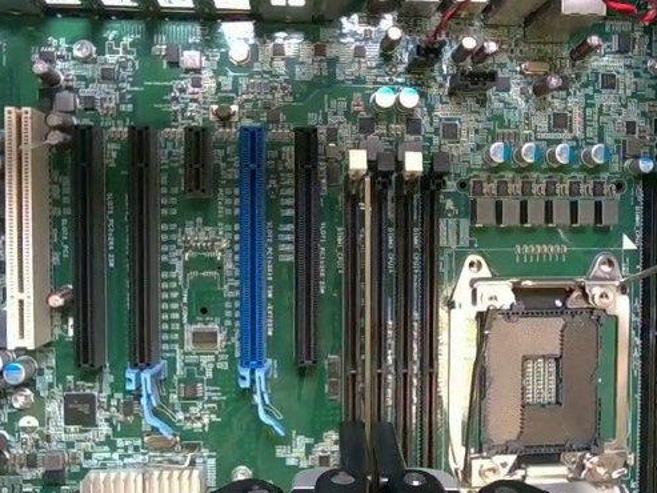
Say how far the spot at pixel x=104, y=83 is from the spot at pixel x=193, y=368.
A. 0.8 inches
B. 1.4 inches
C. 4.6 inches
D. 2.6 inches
C
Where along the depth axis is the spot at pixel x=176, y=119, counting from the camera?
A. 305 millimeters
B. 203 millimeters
B
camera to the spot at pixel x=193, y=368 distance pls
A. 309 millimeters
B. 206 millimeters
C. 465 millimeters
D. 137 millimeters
B
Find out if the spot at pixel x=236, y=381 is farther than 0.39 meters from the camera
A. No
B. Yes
A
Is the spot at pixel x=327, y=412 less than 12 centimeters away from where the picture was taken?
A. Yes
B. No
B
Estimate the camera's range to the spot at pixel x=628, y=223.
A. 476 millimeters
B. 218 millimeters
B
